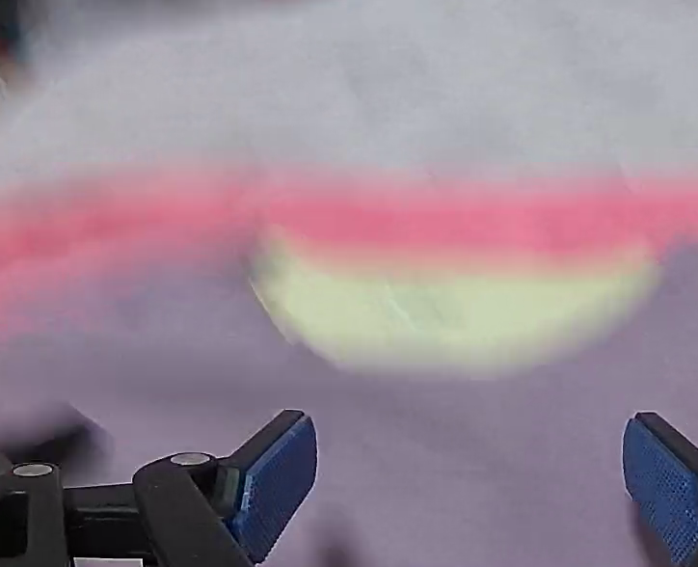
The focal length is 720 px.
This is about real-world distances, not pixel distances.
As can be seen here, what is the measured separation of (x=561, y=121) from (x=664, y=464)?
1.037 ft

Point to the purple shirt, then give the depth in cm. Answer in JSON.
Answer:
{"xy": [504, 460], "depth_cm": 18.2}

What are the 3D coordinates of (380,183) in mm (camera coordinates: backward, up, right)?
(-372, 52, 16)

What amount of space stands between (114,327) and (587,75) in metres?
0.326

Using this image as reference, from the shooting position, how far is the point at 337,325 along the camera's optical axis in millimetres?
254

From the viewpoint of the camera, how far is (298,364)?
9.20 inches

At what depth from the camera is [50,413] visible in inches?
9.71

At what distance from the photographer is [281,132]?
0.465m

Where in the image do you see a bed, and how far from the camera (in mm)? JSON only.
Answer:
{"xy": [552, 74], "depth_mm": 443}

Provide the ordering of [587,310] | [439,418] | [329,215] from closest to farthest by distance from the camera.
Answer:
[439,418], [587,310], [329,215]

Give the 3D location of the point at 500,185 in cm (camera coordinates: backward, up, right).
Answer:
(-34.3, 4.8, 7.3)

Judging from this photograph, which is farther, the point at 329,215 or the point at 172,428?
the point at 329,215

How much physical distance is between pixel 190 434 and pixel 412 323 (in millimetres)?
86

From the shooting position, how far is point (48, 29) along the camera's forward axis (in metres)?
0.967

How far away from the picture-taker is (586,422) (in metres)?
0.186

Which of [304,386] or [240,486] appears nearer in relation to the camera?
[240,486]

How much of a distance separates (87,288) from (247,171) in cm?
14.2

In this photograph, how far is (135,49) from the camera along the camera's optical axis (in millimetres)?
772

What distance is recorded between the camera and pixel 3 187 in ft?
1.734
